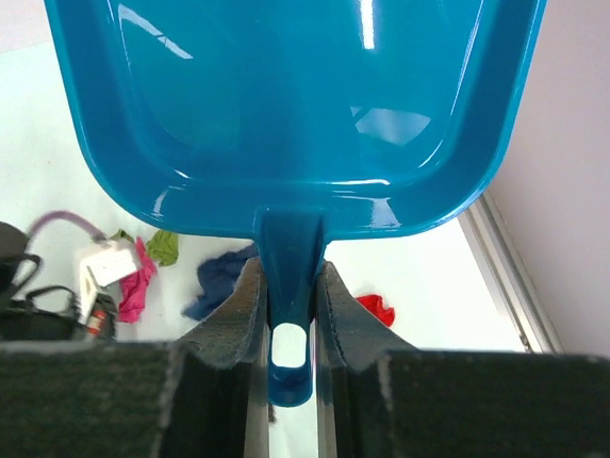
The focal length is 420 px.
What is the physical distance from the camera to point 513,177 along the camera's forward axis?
49.9cm

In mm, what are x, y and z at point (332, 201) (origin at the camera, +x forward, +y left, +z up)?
(131, -8, 9)

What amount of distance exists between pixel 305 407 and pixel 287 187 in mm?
392

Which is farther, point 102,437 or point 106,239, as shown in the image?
point 106,239

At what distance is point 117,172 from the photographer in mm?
113

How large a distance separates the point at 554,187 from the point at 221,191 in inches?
16.51

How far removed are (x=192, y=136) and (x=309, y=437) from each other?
41.5 cm

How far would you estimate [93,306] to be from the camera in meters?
0.363

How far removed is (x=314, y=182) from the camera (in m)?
0.136

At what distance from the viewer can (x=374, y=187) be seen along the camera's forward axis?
0.136 metres

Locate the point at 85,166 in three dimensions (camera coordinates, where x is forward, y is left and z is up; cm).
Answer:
(57.3, 30.8, 8.8)

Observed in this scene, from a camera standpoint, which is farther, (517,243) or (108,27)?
(517,243)

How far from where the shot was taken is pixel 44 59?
2.106ft

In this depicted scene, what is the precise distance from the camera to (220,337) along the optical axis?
0.082 m

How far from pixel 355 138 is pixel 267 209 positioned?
0.118ft

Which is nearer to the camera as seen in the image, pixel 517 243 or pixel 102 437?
pixel 102 437

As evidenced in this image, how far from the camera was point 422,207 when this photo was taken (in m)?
0.126

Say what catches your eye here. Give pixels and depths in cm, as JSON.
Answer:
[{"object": "blue dustpan", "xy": [294, 81], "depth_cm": 12.3}, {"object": "pink scrap", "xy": [136, 283], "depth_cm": 49.0}]
